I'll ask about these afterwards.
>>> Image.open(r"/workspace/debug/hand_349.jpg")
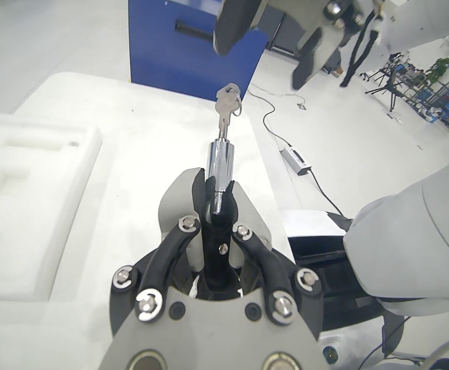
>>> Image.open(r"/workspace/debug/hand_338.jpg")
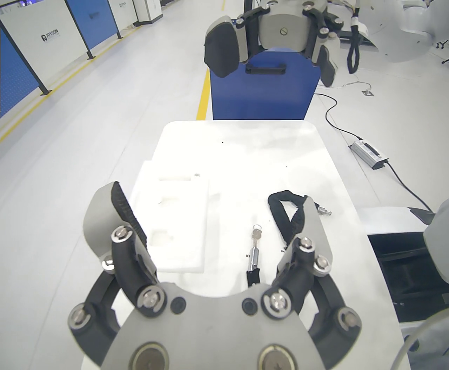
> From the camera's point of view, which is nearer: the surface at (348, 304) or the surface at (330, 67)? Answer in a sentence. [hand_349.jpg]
Between the surface at (330, 67) and the surface at (348, 304), the nearer to the camera turns out to be the surface at (348, 304).
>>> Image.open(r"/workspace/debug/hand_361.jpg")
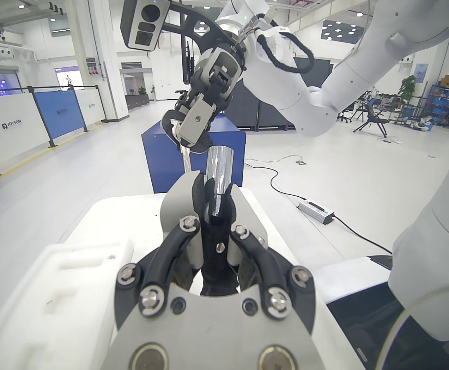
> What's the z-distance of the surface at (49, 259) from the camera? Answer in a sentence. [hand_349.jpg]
From the lens, the surface at (49, 259) is about 0.202 m away.
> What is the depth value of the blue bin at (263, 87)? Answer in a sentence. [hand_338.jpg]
Measured from the camera, the blue bin at (263, 87) is 0.634 m away.
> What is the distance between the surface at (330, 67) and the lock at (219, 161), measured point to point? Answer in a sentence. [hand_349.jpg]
The straight-line distance between the surface at (330, 67) and the lock at (219, 161) is 5.506 m.
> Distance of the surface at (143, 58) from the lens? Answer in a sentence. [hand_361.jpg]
Seen from the camera, the surface at (143, 58) lies at a depth of 5.752 m.
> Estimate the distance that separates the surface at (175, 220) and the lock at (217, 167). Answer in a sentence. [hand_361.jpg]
The distance from the surface at (175, 220) to the lock at (217, 167) is 0.051 m.
